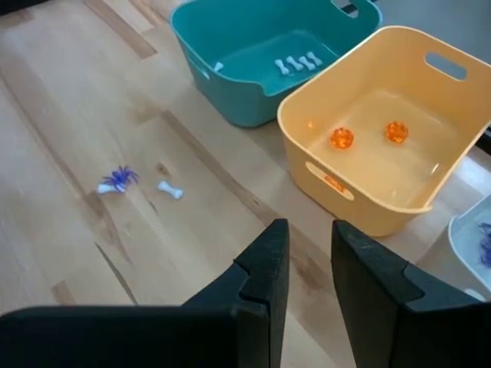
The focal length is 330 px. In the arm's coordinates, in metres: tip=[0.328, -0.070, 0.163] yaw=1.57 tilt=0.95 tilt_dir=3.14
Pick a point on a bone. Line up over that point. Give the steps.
Bone: pixel (170, 189)
Where the gripper would land: (299, 334)
Gap right in the picture ≈ -0.119 m
Gap up in the picture ≈ 0.125 m
Picture right, in the arm's axes = (cos(yaw), sin(yaw)) = (cos(1.57), sin(1.57)) = (0.001, 1.000)
Picture up, in the arm's axes = (-sin(yaw), cos(yaw)) = (-1.000, 0.001)
Move = gap right × picture right + gap up × picture up = -0.119 × (0.001, 1.000) + 0.125 × (-1.000, 0.001) = (-0.125, -0.119) m
Goal = tip + move = (0.328, -0.070) + (-0.125, -0.119) = (0.203, -0.189) m
Distance to move = √((-0.125)² + (-0.119)²) = 0.173 m
Already lined up (within 0.02 m)? 0.173 ≥ 0.02, so no
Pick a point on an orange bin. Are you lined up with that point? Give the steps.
Orange bin: pixel (400, 179)
Where the gripper would land: (299, 334)
Gap right in the picture ≈ 0.104 m
Gap up in the picture ≈ 0.141 m
Picture right, in the arm's axes = (cos(yaw), sin(yaw)) = (cos(1.57), sin(1.57)) = (0.001, 1.000)
Picture up, in the arm's axes = (-sin(yaw), cos(yaw)) = (-1.000, 0.001)
Move = gap right × picture right + gap up × picture up = 0.104 × (0.001, 1.000) + 0.141 × (-1.000, 0.001) = (-0.141, 0.104) m
Goal = tip + move = (0.328, -0.070) + (-0.141, 0.104) = (0.187, 0.034) m
Distance to move = √((-0.141)² + 0.104²) = 0.175 m
Lined up (within 0.02 m)? 0.175 ≥ 0.02, so no
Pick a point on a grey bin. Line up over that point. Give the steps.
Grey bin: pixel (472, 237)
Where the gripper would land: (299, 334)
Gap right in the picture ≈ 0.158 m
Gap up in the picture ≈ 0.079 m
Picture right, in the arm's axes = (cos(yaw), sin(yaw)) = (cos(1.57), sin(1.57)) = (0.001, 1.000)
Picture up, in the arm's axes = (-sin(yaw), cos(yaw)) = (-1.000, 0.001)
Move = gap right × picture right + gap up × picture up = 0.158 × (0.001, 1.000) + 0.079 × (-1.000, 0.001) = (-0.079, 0.158) m
Goal = tip + move = (0.328, -0.070) + (-0.079, 0.158) = (0.249, 0.088) m
Distance to move = √((-0.079)² + 0.158²) = 0.177 m
Already lined up (within 0.02 m)? 0.177 ≥ 0.02, so no
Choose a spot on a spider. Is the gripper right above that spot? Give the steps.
Spider: pixel (117, 179)
Where the gripper would land: (299, 334)
Gap right in the picture ≈ -0.173 m
Gap up in the picture ≈ 0.136 m
Picture right, in the arm's axes = (cos(yaw), sin(yaw)) = (cos(1.57), sin(1.57)) = (0.001, 1.000)
Picture up, in the arm's axes = (-sin(yaw), cos(yaw)) = (-1.000, 0.001)
Move = gap right × picture right + gap up × picture up = -0.173 × (0.001, 1.000) + 0.136 × (-1.000, 0.001) = (-0.136, -0.173) m
Goal = tip + move = (0.328, -0.070) + (-0.136, -0.173) = (0.192, -0.243) m
Distance to move = √((-0.136)² + (-0.173)²) = 0.220 m
Lined up (within 0.02 m)? 0.220 ≥ 0.02, so no
